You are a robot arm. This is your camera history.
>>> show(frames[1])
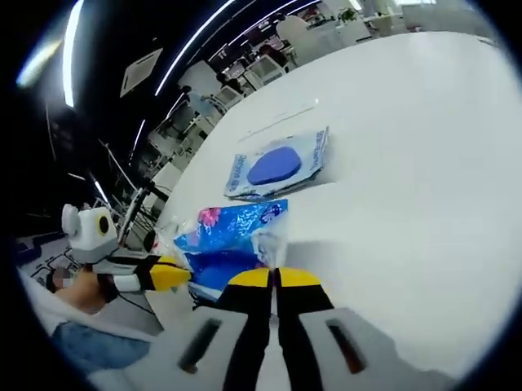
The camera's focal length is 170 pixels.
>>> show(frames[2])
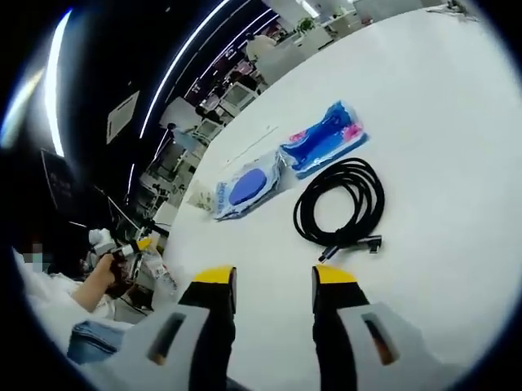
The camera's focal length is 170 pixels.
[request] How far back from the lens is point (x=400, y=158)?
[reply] 15.3cm
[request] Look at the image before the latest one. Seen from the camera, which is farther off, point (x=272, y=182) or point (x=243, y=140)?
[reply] point (x=243, y=140)
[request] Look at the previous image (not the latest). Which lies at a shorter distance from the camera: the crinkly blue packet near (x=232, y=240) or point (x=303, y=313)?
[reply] point (x=303, y=313)
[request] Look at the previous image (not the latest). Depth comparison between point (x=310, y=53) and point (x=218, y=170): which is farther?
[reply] point (x=310, y=53)
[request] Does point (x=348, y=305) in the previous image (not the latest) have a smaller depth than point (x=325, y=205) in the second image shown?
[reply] yes
